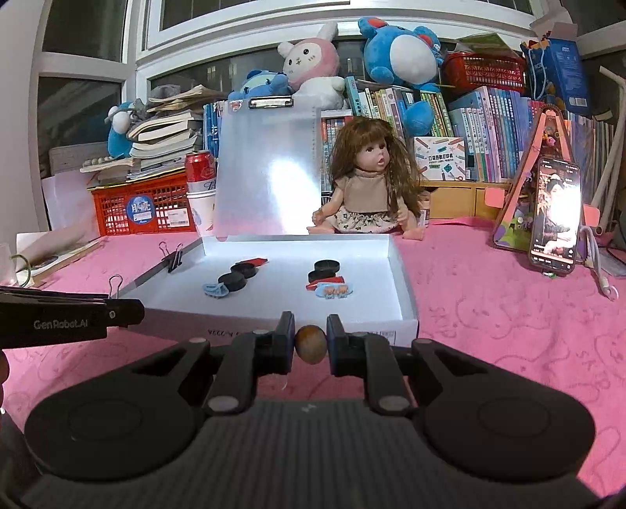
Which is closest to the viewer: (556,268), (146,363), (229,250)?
(146,363)

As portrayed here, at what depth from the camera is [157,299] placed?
0.319 metres

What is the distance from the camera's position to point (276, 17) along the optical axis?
64.8 centimetres

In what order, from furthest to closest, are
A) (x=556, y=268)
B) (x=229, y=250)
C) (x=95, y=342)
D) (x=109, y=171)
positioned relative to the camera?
(x=109, y=171)
(x=229, y=250)
(x=556, y=268)
(x=95, y=342)

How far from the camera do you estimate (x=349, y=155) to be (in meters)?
0.509

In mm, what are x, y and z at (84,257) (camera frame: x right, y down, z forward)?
(-508, 18, 514)

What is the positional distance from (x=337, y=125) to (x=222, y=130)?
255mm

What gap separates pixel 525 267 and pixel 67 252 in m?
0.899

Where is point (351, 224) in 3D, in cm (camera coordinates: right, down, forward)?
(8.1, -5.0, 56.7)

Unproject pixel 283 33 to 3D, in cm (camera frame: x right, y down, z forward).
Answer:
(-7.8, -63.7, 68.5)

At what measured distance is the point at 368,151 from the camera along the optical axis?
0.500 m

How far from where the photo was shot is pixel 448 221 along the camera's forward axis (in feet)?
1.878

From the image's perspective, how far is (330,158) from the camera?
0.572m

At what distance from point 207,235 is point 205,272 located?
9.38 inches

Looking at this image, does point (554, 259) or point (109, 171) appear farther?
point (109, 171)

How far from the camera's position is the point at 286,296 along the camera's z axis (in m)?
0.319

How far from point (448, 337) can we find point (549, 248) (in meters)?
0.241

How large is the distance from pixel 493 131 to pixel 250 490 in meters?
0.730

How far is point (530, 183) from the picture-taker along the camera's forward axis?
355 millimetres

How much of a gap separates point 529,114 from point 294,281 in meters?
0.682

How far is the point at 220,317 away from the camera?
225 mm

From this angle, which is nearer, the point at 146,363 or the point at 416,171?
the point at 146,363
